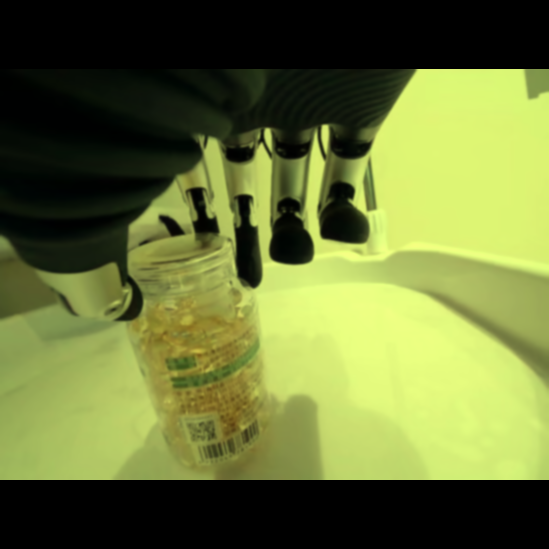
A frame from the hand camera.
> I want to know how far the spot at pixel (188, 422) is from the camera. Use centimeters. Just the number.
9.9
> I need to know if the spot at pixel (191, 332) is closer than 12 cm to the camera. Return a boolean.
True
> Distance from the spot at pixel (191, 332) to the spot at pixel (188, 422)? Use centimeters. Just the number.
3.6
